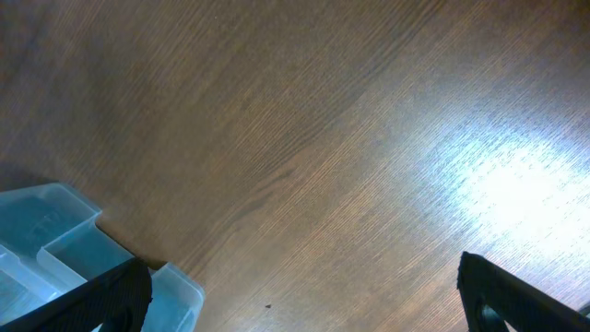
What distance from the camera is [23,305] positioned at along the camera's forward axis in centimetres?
26.6

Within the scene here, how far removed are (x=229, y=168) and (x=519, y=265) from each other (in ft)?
1.204

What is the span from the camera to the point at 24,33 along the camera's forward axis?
332 mm

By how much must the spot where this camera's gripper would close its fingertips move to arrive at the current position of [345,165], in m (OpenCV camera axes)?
(0.061, -0.034, 0.249)

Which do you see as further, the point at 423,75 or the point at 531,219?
the point at 531,219

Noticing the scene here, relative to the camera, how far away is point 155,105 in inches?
13.41

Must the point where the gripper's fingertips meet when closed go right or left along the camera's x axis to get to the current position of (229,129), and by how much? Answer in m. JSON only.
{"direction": "left", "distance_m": 0.072}

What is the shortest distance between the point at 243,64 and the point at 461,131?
0.825ft

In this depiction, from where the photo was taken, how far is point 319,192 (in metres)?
0.351

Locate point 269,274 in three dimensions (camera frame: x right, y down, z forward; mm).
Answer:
(-28, 138, 375)

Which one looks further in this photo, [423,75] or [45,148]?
[45,148]

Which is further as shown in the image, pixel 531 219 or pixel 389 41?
pixel 531 219

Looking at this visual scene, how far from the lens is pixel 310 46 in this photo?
320mm

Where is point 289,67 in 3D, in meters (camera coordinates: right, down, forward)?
(-0.004, -0.106, 0.326)

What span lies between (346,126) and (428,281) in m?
0.218

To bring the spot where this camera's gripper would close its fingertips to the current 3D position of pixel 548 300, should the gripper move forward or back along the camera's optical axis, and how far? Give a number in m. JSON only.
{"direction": "back", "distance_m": 0.029}

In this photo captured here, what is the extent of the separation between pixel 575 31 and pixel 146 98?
46.3cm

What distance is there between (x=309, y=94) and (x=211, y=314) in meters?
0.306

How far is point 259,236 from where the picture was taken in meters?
0.366

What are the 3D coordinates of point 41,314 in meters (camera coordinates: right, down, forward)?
(-0.051, 0.031, 0.061)

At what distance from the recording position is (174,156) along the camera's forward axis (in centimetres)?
35.1

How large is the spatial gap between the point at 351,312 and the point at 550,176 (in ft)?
0.925

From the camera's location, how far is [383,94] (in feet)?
1.070

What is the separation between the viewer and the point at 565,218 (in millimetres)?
343

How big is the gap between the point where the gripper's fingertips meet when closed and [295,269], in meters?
0.294
